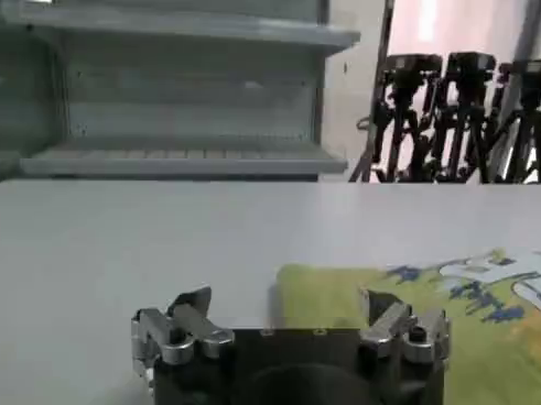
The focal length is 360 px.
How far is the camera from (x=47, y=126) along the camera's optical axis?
1.099 metres

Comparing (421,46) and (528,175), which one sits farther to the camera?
(421,46)

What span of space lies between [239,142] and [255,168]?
0.244m

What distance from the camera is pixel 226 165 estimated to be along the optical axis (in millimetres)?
1027

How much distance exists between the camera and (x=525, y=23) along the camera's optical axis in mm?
1759

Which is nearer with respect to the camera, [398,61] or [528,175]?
[398,61]

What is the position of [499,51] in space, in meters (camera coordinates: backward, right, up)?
(-1.787, 1.116, 0.738)

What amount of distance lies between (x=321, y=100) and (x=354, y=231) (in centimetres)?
101.8

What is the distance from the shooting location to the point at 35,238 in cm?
37.8

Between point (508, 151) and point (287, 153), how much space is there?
1085 millimetres

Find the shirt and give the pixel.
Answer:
[484, 314]

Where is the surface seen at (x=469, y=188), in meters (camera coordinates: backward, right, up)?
(-0.646, 0.351, 0.024)

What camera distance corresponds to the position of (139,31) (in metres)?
0.885

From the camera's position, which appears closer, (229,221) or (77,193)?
(229,221)

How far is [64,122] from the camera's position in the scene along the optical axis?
119.9cm

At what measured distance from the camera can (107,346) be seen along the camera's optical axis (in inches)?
9.44

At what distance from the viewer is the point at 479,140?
4.578ft

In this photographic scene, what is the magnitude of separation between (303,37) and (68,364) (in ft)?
3.110
